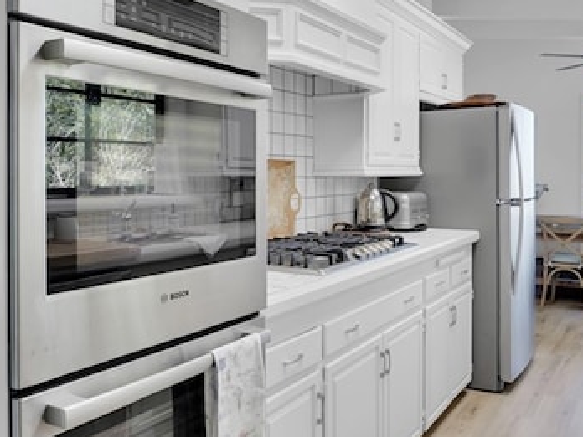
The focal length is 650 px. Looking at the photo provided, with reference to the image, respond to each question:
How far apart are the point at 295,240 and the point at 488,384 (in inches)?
71.4

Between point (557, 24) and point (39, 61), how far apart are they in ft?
19.7

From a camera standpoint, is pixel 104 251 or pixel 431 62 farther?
pixel 431 62

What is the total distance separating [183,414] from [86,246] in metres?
0.47

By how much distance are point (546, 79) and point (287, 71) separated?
5135 mm

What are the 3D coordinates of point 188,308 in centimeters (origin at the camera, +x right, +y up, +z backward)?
(-22, -19, -138)

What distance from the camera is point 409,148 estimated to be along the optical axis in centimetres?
380

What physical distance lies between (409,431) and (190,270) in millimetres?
1872

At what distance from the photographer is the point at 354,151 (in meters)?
3.21

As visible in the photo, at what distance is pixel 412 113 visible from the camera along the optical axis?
3.85 meters

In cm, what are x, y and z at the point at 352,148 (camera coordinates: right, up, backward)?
(31, 35, -320)

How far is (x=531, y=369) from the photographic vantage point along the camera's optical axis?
427 cm

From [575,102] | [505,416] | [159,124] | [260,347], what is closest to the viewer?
[159,124]

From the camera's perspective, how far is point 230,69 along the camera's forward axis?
4.90 ft

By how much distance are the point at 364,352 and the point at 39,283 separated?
1.55 metres

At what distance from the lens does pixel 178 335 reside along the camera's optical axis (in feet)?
4.46

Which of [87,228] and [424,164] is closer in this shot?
[87,228]

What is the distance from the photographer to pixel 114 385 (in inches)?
47.6

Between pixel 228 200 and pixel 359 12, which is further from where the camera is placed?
pixel 359 12

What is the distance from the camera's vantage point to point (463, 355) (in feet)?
12.1

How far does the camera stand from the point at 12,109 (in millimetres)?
1012

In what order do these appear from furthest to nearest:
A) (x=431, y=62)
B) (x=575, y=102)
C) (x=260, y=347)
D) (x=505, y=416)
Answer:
(x=575, y=102), (x=431, y=62), (x=505, y=416), (x=260, y=347)

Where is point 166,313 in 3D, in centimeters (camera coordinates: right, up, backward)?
(-25, -19, -132)
